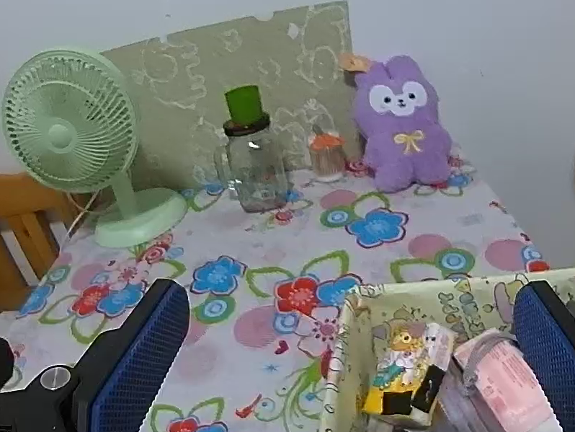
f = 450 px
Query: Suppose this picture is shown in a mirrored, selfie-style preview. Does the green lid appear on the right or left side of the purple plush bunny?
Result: Right
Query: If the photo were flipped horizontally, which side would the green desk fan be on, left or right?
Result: Right
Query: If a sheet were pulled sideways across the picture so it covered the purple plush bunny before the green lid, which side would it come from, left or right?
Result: Right
